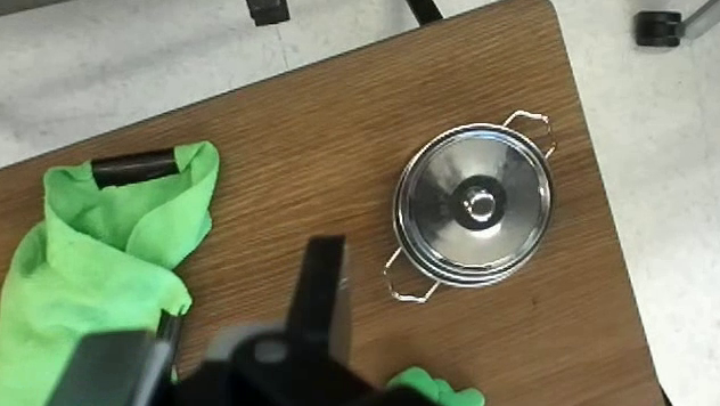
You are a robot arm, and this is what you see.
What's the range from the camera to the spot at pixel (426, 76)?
525mm
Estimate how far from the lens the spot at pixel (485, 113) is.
530mm
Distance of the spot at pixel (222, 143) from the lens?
528mm
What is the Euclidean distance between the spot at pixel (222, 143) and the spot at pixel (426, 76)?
134mm
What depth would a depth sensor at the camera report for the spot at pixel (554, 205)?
538mm
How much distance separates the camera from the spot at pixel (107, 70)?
1214mm
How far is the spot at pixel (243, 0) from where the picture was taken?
1209mm
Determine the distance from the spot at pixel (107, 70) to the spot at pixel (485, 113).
821mm
